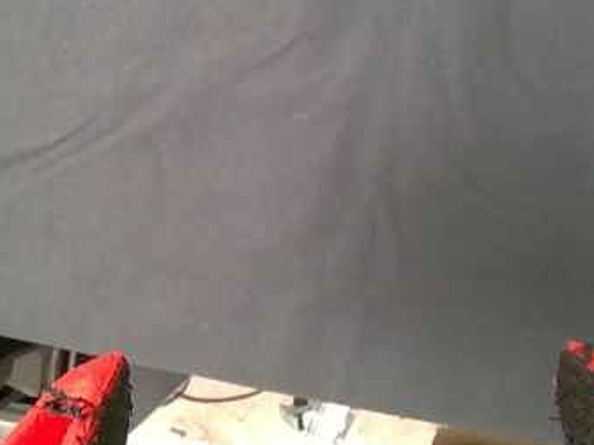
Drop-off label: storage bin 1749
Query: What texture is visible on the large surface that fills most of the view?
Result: It has soft wrinkles and creases, like those of loosely laid cloth.
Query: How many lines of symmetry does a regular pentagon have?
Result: A regular pentagon has five lines of symmetry.
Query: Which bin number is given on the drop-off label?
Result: The label gives bin number 1749.
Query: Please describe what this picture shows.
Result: The picture shows a close view of a dark grey, fabric-like surface, with red-and-black gripper fingers at the lower corners and a pale area with a cable beyond the surface's edge.
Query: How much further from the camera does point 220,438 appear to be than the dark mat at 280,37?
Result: 123.2 centimeters
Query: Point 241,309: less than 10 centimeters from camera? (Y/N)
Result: N
